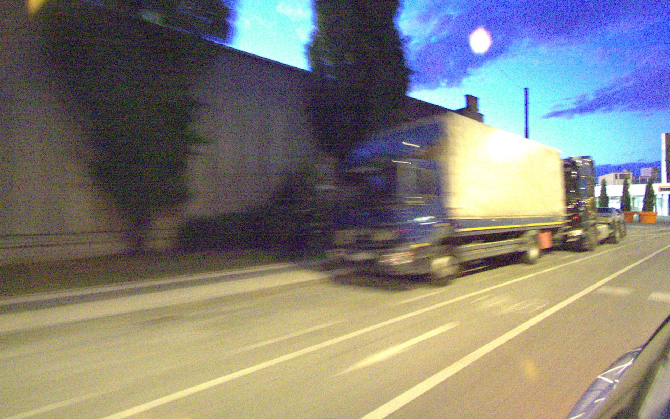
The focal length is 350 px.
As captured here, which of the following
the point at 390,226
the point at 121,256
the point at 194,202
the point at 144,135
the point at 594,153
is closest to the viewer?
the point at 390,226

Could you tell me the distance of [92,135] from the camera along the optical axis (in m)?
10.3

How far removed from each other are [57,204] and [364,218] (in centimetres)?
981

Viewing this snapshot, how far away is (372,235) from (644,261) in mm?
8922

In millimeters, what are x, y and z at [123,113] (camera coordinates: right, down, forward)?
(-5960, -2535, 9944)

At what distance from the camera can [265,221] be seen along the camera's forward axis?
13.3m

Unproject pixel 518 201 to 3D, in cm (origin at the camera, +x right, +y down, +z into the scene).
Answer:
(504, -10, 928)

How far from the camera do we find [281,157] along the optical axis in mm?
15866

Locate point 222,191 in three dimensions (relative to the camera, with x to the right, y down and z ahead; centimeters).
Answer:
(-440, -53, 1404)

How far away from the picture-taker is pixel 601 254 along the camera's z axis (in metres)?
12.0

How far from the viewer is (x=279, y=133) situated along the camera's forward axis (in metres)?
15.8

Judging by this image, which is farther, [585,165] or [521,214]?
[585,165]

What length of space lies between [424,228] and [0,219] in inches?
460

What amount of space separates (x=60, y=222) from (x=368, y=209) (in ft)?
32.4

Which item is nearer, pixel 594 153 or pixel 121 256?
pixel 121 256

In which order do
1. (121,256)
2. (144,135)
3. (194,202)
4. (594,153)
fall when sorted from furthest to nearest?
(594,153), (194,202), (121,256), (144,135)

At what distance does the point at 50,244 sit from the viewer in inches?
419

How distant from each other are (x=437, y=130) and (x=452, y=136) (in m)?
0.46

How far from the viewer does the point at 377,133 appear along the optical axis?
9226 millimetres

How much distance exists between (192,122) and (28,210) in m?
5.35

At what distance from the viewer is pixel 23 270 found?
352 inches

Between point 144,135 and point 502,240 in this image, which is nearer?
point 502,240

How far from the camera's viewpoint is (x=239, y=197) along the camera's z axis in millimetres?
14543
